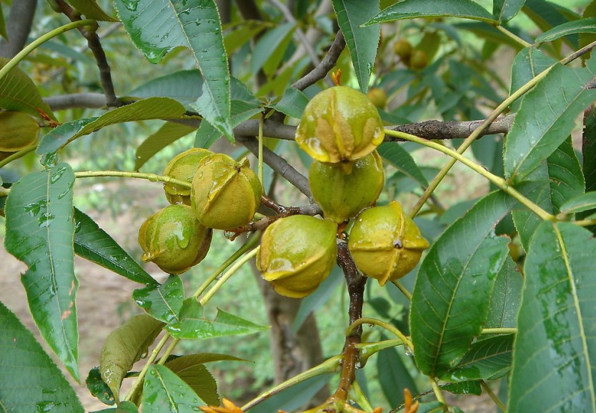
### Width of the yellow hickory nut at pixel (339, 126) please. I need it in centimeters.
3.4 cm

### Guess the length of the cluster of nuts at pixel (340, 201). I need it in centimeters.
8.5 cm

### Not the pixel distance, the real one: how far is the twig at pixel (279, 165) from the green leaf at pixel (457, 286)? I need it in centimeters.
14.7 cm

